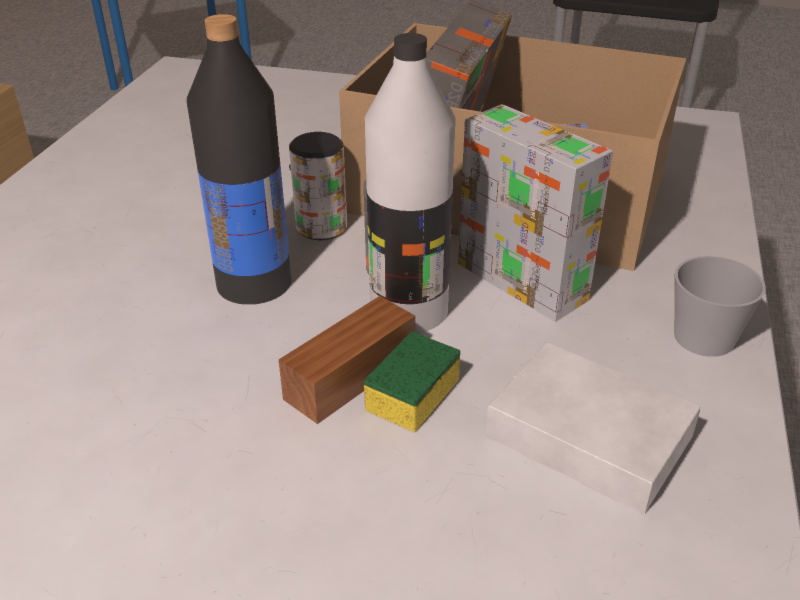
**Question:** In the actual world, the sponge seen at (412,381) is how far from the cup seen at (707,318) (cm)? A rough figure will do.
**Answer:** around 31 cm

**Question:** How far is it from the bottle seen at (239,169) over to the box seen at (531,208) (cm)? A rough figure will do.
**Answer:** around 31 cm

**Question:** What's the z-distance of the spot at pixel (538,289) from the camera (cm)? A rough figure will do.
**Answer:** around 95 cm

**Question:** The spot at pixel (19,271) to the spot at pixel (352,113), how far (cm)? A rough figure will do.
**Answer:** around 44 cm

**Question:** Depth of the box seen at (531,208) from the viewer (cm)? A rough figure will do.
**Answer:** around 90 cm

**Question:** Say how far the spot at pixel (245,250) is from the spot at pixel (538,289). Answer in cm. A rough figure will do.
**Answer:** around 32 cm

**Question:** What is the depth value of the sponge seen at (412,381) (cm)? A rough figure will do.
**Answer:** around 81 cm

